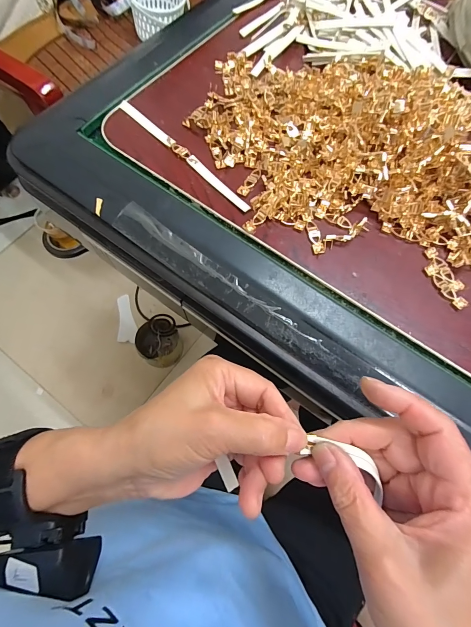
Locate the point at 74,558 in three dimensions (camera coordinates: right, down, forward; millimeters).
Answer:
(-102, 157, 203)

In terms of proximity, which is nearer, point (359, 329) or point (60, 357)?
point (359, 329)

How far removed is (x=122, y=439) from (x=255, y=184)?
0.285 meters

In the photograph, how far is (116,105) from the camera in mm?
392

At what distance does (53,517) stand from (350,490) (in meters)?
0.186

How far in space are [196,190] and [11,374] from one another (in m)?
0.989

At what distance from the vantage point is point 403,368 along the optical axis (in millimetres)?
286

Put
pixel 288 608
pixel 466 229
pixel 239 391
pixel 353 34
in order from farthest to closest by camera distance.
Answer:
pixel 353 34, pixel 466 229, pixel 288 608, pixel 239 391

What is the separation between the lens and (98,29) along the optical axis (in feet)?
2.639

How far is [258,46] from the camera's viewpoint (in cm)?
42.6

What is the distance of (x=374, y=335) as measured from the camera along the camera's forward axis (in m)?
0.296

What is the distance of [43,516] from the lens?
200 millimetres

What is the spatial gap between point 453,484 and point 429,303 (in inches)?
7.66

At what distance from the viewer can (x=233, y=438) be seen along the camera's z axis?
17.2cm

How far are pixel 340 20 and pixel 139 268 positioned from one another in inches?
16.83

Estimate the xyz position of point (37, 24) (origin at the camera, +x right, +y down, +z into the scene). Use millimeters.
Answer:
(-484, -707, 778)

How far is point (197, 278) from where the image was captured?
31.9cm

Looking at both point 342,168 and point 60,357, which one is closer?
point 342,168

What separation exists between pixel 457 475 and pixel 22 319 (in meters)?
1.195

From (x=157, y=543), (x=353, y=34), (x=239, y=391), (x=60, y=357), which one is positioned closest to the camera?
(x=239, y=391)

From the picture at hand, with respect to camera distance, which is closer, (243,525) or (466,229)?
(466,229)

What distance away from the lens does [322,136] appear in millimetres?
354

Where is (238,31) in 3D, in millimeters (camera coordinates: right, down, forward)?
(5, -398, 449)
